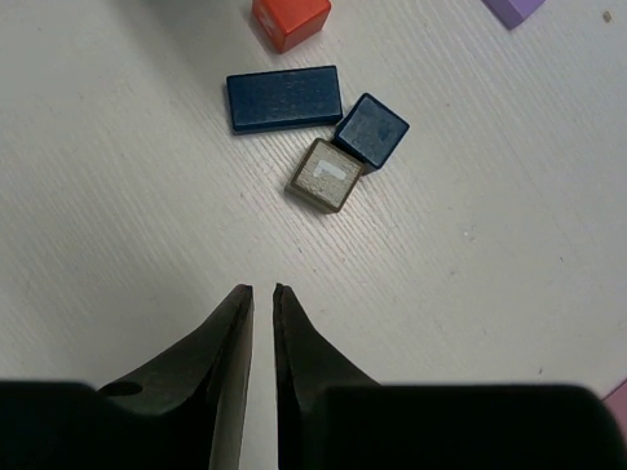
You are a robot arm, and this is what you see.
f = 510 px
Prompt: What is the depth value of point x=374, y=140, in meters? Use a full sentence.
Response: In this image, the depth of point x=374, y=140 is roughly 0.26 meters.

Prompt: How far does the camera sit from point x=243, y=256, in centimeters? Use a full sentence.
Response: Point x=243, y=256 has a depth from the camera of 28 centimeters.

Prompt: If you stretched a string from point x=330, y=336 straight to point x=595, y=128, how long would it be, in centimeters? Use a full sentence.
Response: The 3D distance between point x=330, y=336 and point x=595, y=128 comes to 20 centimeters.

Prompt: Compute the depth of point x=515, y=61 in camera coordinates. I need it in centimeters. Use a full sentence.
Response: The depth of point x=515, y=61 is 31 centimeters.

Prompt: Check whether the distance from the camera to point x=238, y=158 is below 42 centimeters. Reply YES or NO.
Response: YES

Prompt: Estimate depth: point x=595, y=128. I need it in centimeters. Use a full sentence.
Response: The estimated depth of point x=595, y=128 from the camera is 31 centimeters.

